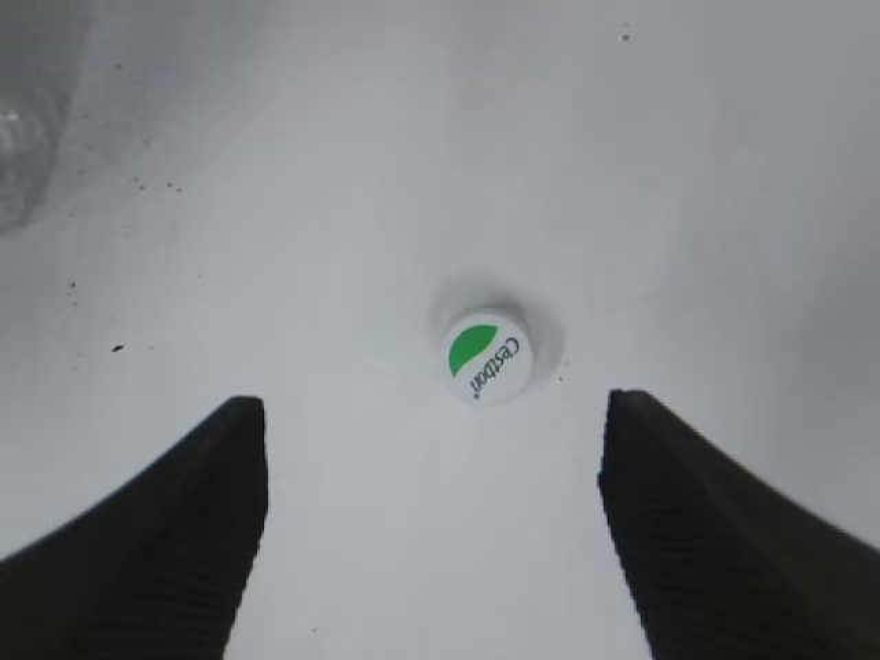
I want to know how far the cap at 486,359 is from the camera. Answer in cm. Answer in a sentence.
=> Seen from the camera, the cap at 486,359 lies at a depth of 20.6 cm.
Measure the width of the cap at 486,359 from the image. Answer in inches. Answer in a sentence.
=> Measured across, the cap at 486,359 comes to 1.0 in.
